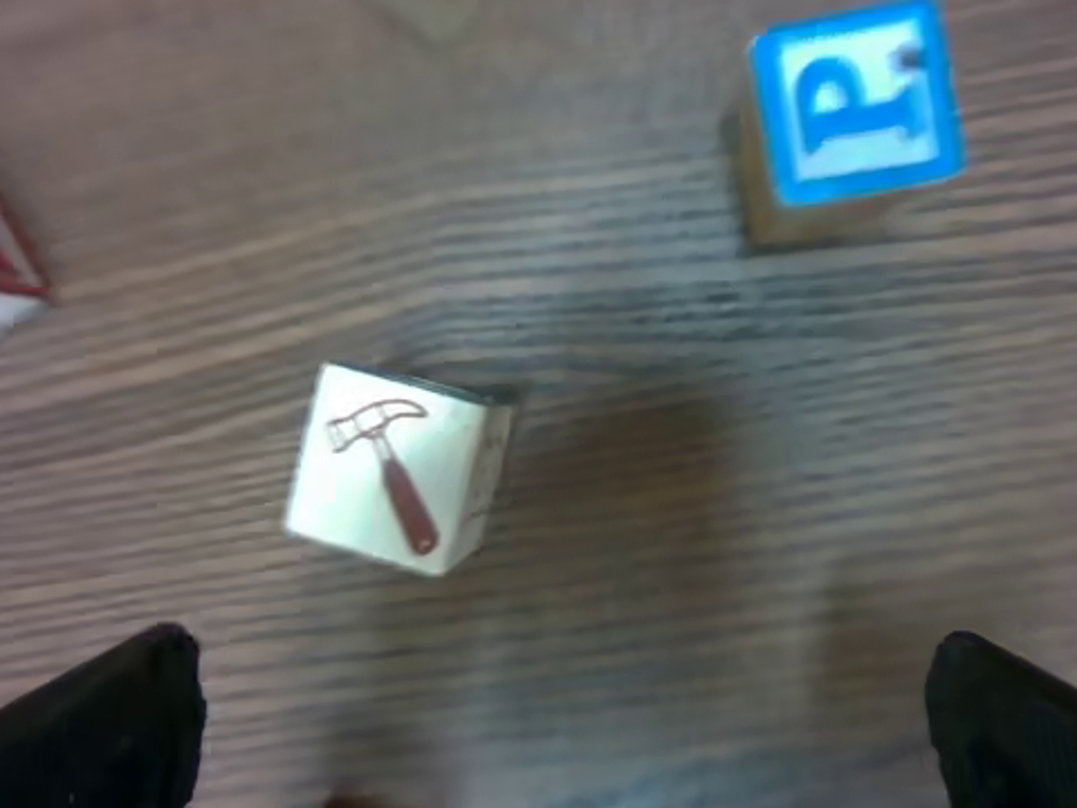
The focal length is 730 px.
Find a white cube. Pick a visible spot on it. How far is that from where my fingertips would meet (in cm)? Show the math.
Where the fingertips would meet: pixel (579, 668), depth: about 9.5 cm
White cube: pixel (404, 436), depth: about 12.2 cm
Forward = object depth - fingertip depth = 12.2 - 9.5 = 2.7 cm
Right of the fingertips: about -2.9 cm
Down from the fingertips: about -2.9 cm
Straight-line distance = sqrt(forward^2 + right^2 + down^2) = sqrt(2.7^2 + (-2.9)^2 + (-2.9)^2) = 4.9 cm
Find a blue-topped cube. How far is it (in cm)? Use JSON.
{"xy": [853, 138], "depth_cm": 11.7}
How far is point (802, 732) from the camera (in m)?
0.147
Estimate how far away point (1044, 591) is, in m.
0.143
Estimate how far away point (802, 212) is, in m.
0.123
